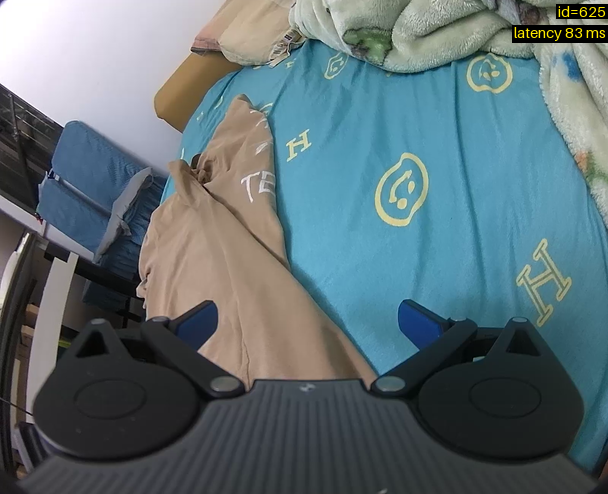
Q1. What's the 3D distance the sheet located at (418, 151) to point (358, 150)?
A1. The segment joining the sheet located at (418, 151) and point (358, 150) has a length of 7.9 centimeters.

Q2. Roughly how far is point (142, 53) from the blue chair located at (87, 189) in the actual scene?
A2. The segment joining point (142, 53) and the blue chair located at (87, 189) has a length of 80.0 centimeters.

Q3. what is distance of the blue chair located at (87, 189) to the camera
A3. Along the camera's viewing axis, the blue chair located at (87, 189) is 118.0 centimeters out.

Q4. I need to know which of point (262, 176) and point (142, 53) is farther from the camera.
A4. Of point (262, 176) and point (142, 53), the one with the larger depth is point (142, 53).

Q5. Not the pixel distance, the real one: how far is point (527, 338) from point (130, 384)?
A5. The 3D distance between point (527, 338) and point (130, 384) comes to 11.3 centimeters.

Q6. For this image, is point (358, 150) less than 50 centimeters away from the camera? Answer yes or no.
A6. Yes

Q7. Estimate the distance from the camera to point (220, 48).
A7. The scene depth at point (220, 48) is 74.3 centimeters.

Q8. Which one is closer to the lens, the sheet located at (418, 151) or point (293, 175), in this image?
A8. Comparing the sheet located at (418, 151) and point (293, 175), the smaller distance from the camera belongs to the sheet located at (418, 151).

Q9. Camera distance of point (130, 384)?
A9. Point (130, 384) lies at roughly 5.0 centimeters from the camera.

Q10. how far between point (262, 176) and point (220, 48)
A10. The estimated distance from point (220, 48) to point (262, 176) is 68.0 centimeters.

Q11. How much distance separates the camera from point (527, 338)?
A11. From the lens, point (527, 338) is about 6.6 centimeters away.

